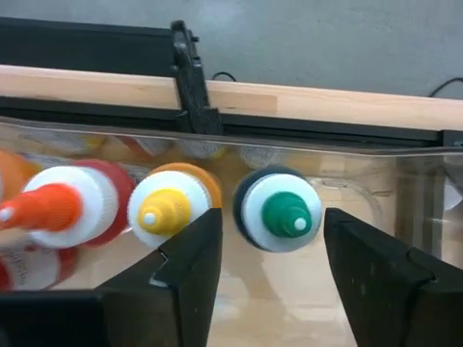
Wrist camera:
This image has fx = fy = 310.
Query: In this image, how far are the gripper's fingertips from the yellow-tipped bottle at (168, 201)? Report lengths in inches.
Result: The gap between the jaw tips and the yellow-tipped bottle at (168, 201) is about 1.5 inches.
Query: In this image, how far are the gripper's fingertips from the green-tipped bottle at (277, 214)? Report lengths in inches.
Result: The gap between the jaw tips and the green-tipped bottle at (277, 214) is about 0.5 inches.
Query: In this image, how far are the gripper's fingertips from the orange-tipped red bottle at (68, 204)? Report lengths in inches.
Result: The gap between the jaw tips and the orange-tipped red bottle at (68, 204) is about 2.7 inches.
